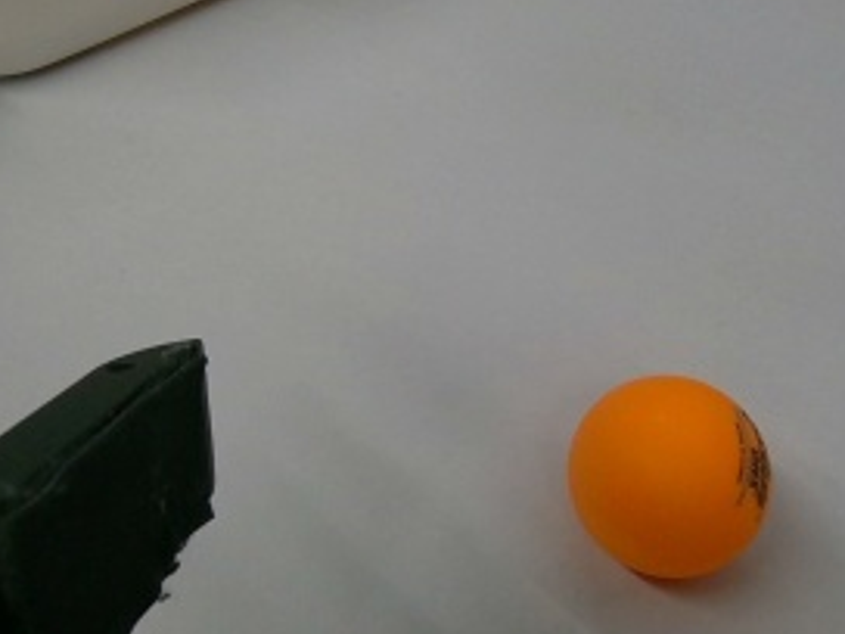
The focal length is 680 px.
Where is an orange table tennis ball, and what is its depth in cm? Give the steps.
Pixel: (666, 458)
Opposite edges: (669, 377), (669, 576)
Size in pixels = 576 - 377 = 199 px
Real size ≈ 3.8 cm
Depth = focal length × real size / size in pixels = 680 × 3.8 / 199 = 13.0 cm
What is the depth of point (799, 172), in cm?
22.8
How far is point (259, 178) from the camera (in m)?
0.24
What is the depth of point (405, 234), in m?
0.22
